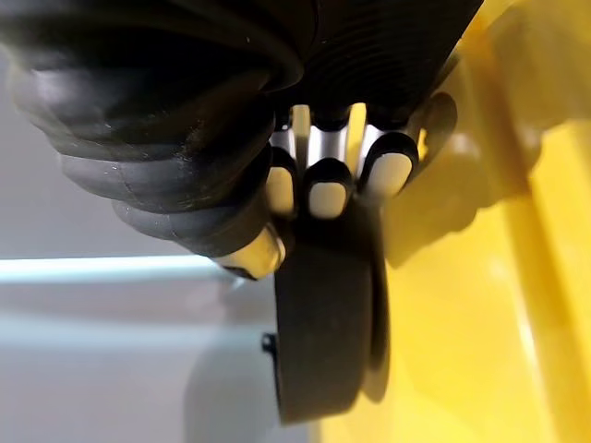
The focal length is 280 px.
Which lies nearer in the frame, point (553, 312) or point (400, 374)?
point (553, 312)

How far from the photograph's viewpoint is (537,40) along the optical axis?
0.316ft

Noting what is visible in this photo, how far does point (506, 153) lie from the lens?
10.7 centimetres

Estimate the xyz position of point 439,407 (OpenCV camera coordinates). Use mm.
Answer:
(70, 83, 130)

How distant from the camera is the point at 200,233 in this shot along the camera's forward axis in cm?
7.4

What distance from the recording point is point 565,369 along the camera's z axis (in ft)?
0.259

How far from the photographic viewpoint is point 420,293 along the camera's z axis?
13.6cm

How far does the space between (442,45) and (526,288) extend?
3.44 inches

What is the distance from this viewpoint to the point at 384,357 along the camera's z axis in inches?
6.20

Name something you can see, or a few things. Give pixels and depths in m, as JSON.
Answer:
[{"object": "housing", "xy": [323, 323], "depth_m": 0.139}]

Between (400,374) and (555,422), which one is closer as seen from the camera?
(555,422)

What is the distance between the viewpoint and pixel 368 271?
0.453 feet

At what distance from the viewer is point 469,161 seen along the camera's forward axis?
0.117m

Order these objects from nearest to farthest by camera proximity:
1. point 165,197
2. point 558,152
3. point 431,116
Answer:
point 165,197 < point 558,152 < point 431,116

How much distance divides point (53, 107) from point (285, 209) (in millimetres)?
85

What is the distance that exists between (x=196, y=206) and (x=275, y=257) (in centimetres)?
5.2

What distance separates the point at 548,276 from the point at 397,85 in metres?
0.083

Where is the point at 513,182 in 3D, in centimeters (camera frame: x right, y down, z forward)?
(8.5, -1.9, 10.4)
